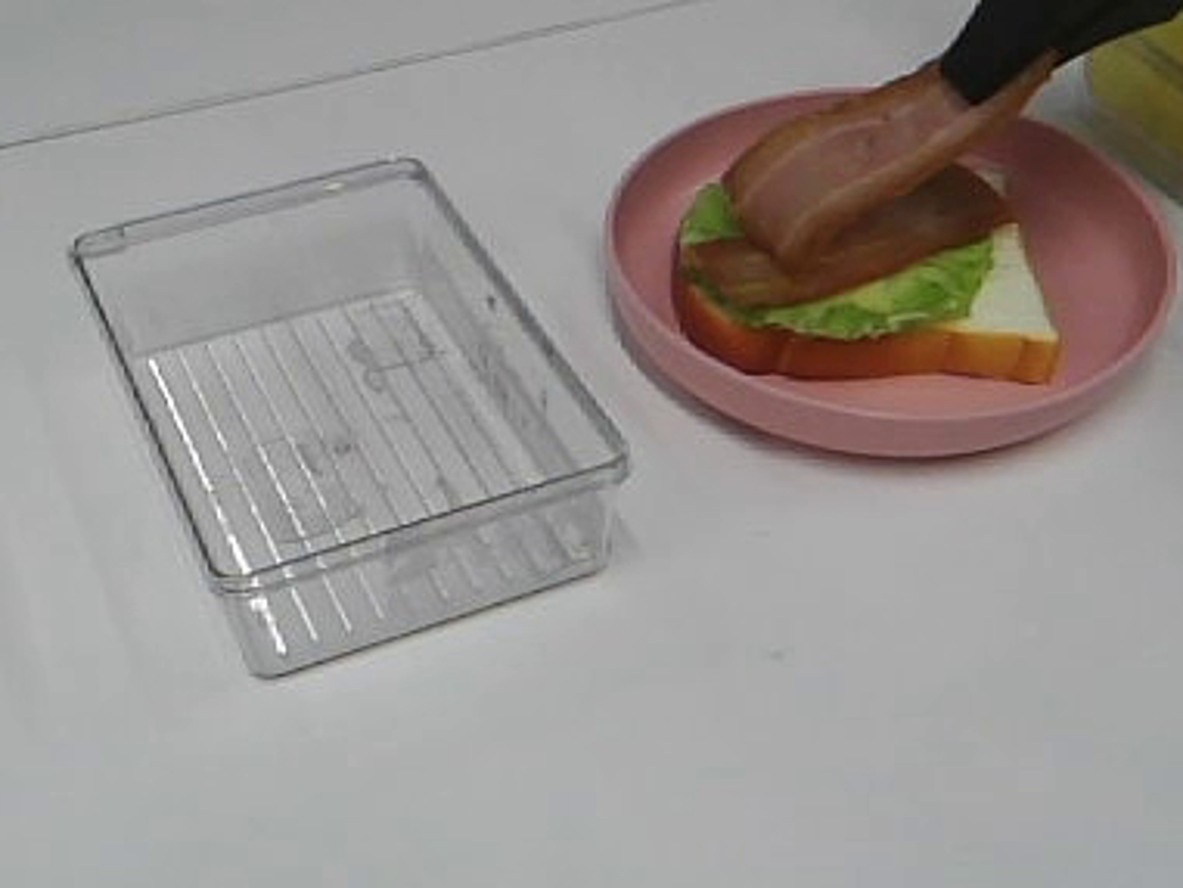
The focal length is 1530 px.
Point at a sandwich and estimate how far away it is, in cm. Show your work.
Pixel: (923, 290)
Edge pixels: (675, 266), (1032, 275)
Size in pixels = sqrt((1032 - 675)**2 + (275 - 266)**2) = 357 px
Physical size ~ 13.1 cm
Depth = focal length * physical size / size in pixels = 1530 * 13.1 / 357 = 56.1 cm
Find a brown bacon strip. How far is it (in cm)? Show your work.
Pixel: (867, 150)
Edge pixels: (863, 94), (924, 177)
Size in pixels = sqrt((924 - 863)**2 + (177 - 94)**2) = 103 px
Physical size ~ 3.6 cm
Depth = focal length * physical size / size in pixels = 1530 * 3.6 / 103 = 53.5 cm
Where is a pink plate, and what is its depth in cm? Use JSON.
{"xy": [1100, 253], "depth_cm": 58.8}
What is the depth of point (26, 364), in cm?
57.3
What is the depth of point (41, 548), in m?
0.51
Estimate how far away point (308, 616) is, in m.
0.46
